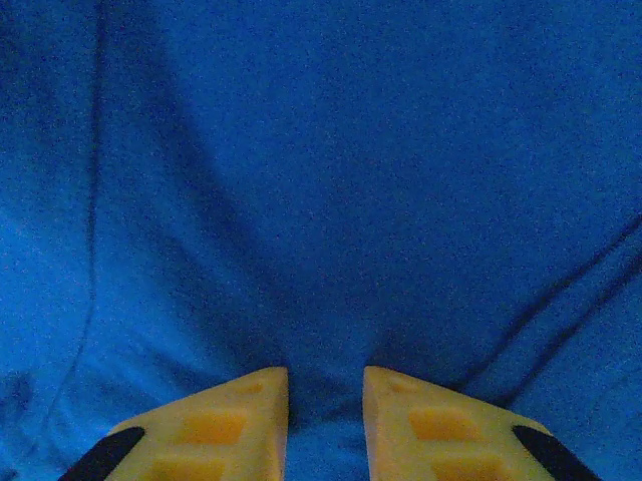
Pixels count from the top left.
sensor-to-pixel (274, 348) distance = 9.3 centimetres.
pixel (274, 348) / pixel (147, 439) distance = 3.6 centimetres.
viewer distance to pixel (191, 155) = 7.8 centimetres.
